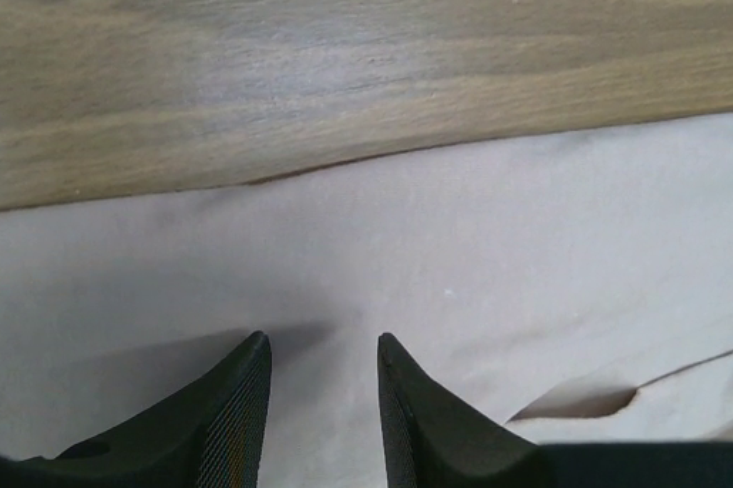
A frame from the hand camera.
Q: For alignment with the cloth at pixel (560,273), what lateral step should the arm take?
A: right by 8.5 cm
Q: Approach-axis distance from fingertips to the cloth, please.
A: 4.9 cm
